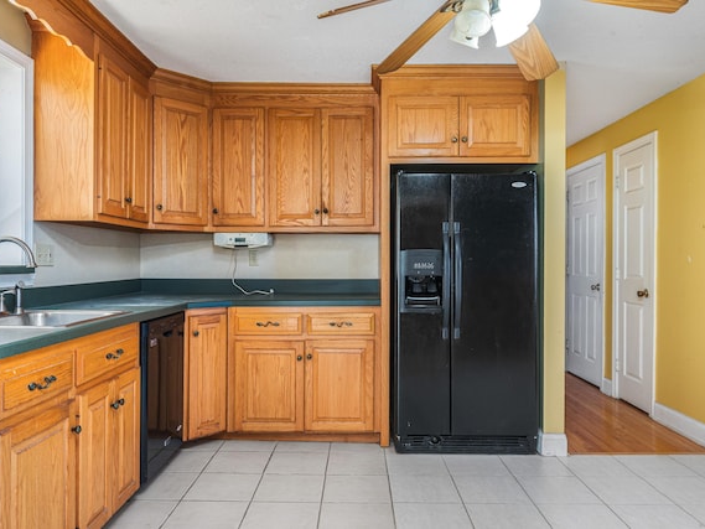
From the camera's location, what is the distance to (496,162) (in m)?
2.79

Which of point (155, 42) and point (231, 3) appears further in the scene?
point (155, 42)

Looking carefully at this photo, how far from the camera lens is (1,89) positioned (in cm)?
219

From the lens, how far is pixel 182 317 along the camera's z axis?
8.54 ft

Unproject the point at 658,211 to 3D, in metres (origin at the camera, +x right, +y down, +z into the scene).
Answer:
(2.21, -0.38, 3.25)

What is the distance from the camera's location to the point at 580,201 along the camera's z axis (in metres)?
4.41

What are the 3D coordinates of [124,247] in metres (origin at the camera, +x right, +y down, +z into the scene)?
(-1.56, -0.12, 3.14)

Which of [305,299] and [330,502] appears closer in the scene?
[330,502]

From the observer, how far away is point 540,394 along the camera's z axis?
2736 mm

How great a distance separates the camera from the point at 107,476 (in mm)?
1849

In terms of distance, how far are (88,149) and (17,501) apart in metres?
1.57

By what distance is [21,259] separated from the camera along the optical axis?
7.36ft

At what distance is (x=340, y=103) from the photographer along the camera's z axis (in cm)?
306

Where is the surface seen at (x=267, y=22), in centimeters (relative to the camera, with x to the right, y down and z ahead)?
(-42, -119, 225)

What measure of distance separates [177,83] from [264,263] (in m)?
1.32

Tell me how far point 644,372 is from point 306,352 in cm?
255

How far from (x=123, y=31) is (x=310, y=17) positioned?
99 centimetres

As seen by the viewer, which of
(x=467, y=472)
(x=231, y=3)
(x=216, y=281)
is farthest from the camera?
(x=216, y=281)

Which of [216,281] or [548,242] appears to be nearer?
[548,242]

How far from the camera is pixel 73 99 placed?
88.6 inches

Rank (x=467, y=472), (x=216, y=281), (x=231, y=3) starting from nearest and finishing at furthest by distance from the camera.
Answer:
1. (x=231, y=3)
2. (x=467, y=472)
3. (x=216, y=281)

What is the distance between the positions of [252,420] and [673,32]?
3177 millimetres

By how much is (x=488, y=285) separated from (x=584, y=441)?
121cm
